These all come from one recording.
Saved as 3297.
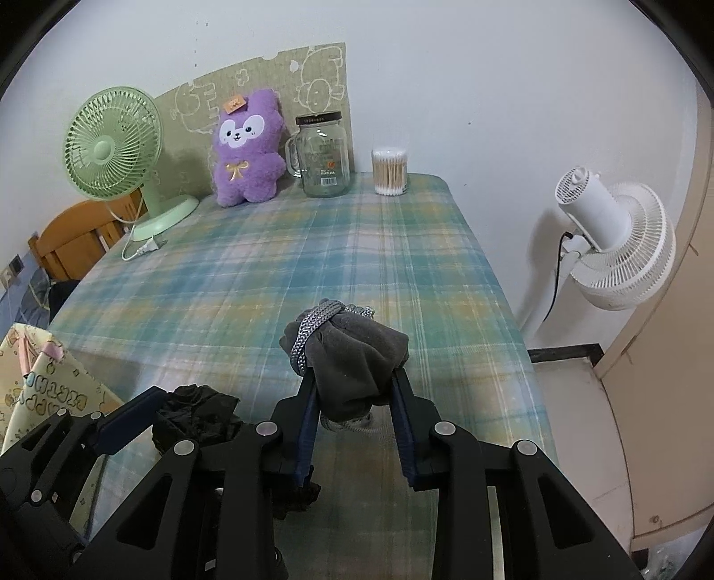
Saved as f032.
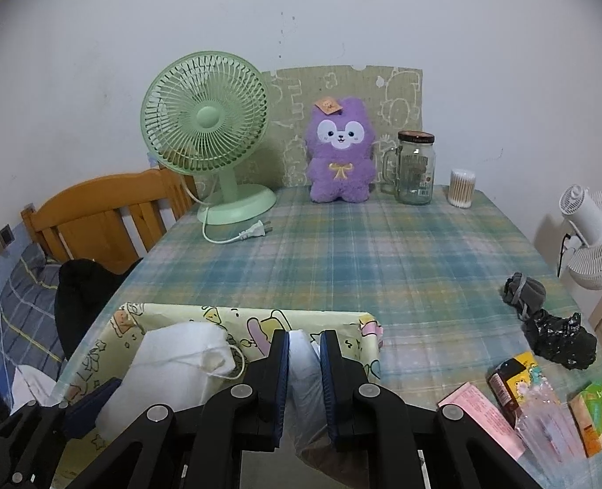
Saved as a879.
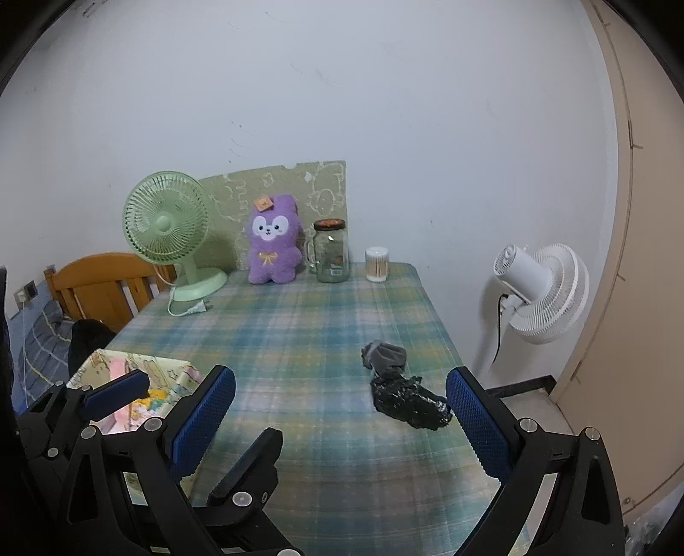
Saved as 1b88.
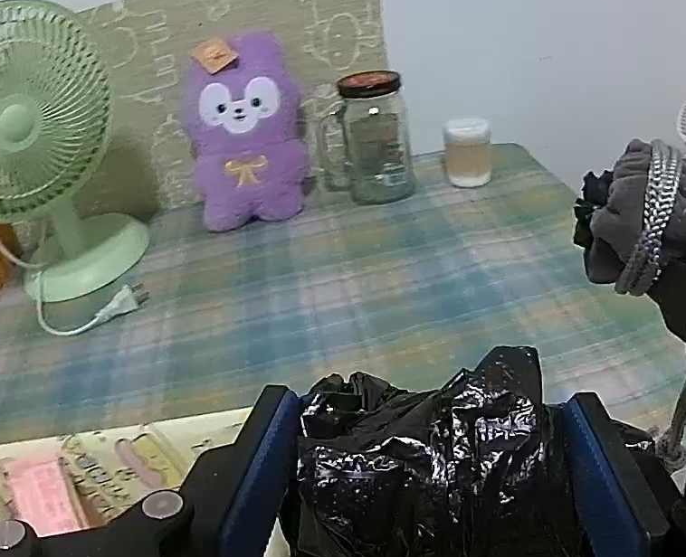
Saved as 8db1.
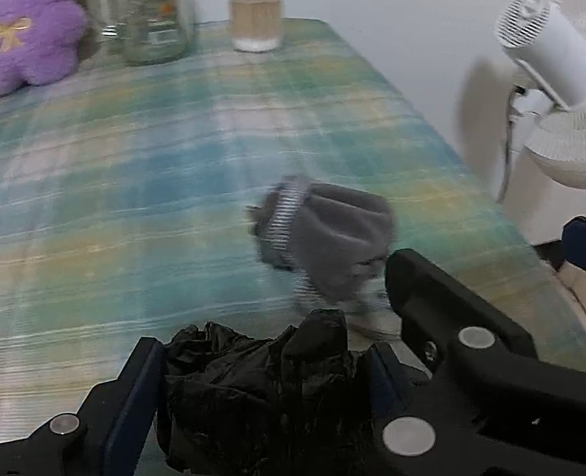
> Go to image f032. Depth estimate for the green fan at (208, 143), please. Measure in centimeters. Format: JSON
{"value_cm": 39.7}
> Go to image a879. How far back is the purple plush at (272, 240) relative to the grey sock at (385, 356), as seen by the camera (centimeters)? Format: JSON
{"value_cm": 25.4}
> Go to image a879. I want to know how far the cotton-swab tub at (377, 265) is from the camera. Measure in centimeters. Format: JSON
{"value_cm": 59.8}
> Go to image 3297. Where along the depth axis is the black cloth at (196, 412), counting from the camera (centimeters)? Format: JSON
{"value_cm": 11.1}
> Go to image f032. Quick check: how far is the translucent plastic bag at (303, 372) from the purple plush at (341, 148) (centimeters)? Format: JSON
{"value_cm": 46.1}
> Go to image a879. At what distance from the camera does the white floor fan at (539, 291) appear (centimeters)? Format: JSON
{"value_cm": 53.2}
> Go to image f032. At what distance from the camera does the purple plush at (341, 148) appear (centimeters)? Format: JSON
{"value_cm": 49.1}
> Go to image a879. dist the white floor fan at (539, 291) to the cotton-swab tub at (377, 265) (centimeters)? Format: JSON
{"value_cm": 43.2}
